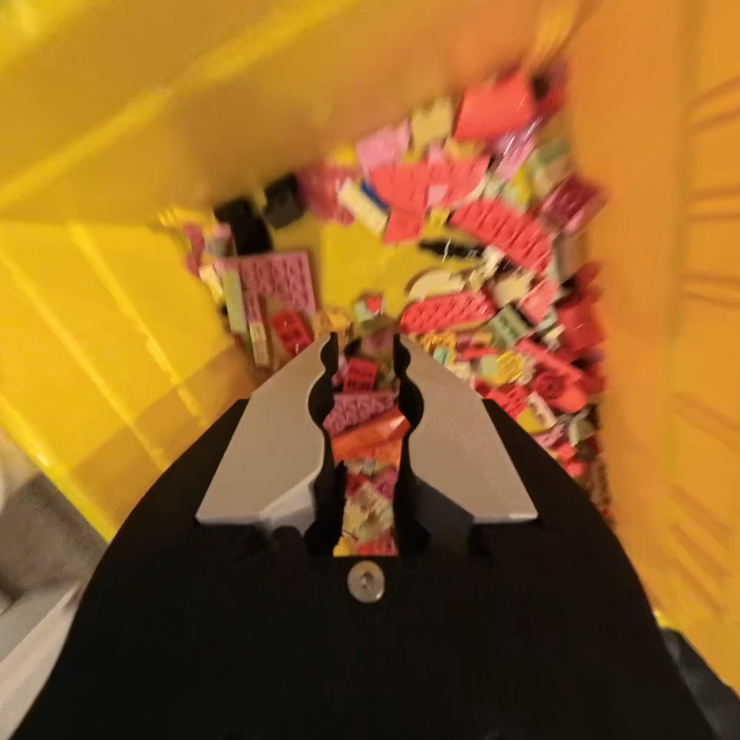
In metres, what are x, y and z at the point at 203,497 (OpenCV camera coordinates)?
(-0.036, 0.027, 0.067)

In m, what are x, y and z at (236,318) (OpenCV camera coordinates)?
(-0.071, -0.027, 0.166)

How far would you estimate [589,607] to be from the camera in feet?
0.166

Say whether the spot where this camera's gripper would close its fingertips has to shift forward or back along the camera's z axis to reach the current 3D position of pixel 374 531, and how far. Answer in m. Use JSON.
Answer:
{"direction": "forward", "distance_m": 0.069}

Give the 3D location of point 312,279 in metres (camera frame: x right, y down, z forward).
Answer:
(-0.029, -0.046, 0.158)

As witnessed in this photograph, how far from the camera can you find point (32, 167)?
0.079 meters

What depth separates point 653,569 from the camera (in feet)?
0.563

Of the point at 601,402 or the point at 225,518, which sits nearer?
the point at 225,518

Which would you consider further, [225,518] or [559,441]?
[559,441]

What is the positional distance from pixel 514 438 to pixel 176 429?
0.130m

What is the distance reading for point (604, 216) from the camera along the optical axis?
123 mm

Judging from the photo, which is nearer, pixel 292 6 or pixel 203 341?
pixel 292 6

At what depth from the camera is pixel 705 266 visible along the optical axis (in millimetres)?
94

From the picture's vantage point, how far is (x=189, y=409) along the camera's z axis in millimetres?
139

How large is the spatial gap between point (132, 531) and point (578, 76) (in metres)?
0.193

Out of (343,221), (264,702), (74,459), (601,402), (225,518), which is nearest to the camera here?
(264,702)

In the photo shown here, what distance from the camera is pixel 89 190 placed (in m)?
0.097

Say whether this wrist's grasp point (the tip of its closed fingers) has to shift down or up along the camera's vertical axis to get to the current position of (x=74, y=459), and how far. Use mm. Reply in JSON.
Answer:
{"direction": "down", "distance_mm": 43}

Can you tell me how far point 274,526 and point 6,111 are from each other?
9.9 cm

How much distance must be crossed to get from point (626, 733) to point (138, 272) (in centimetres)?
18.0

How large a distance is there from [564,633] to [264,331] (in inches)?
6.47

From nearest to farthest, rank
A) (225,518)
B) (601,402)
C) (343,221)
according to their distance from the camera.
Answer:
(225,518) → (343,221) → (601,402)

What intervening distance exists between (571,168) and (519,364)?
87mm

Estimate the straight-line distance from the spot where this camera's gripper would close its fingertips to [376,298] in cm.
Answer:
2.2

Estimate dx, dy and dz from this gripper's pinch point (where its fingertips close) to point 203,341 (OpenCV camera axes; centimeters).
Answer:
(-8.4, 0.1, 0.4)

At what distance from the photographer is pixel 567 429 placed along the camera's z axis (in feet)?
0.585

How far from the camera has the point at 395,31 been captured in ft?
0.257
